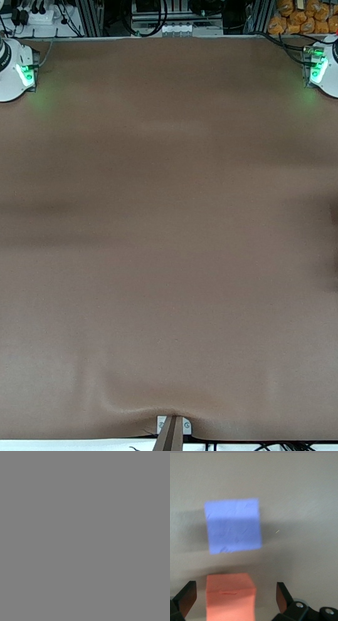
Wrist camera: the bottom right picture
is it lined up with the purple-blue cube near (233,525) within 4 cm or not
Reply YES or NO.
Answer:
NO
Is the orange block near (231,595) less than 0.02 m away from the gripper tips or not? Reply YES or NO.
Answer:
YES
